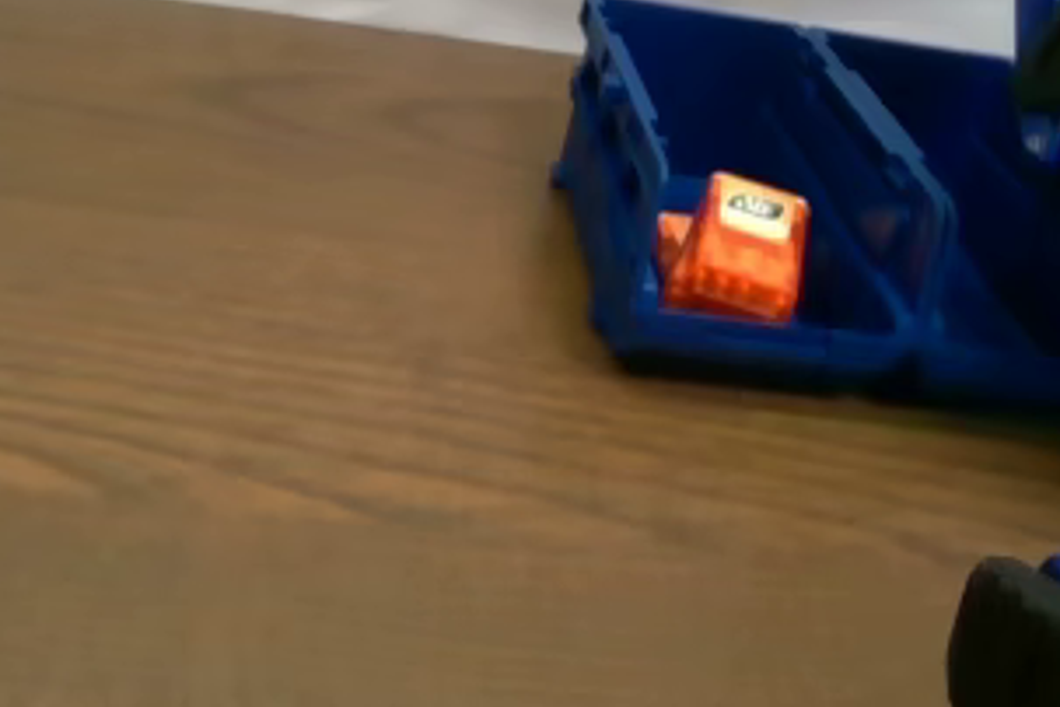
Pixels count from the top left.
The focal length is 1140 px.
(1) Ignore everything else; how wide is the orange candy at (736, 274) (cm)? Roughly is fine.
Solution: 4 centimetres
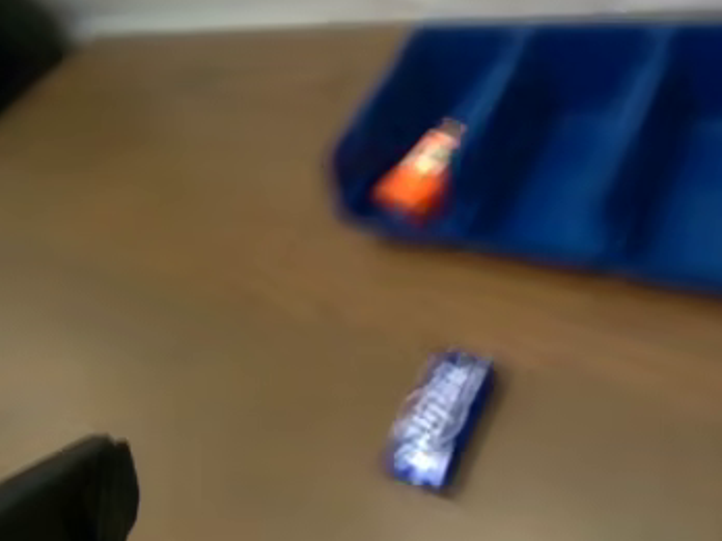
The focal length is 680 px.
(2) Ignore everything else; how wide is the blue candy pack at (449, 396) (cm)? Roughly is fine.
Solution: 4 centimetres
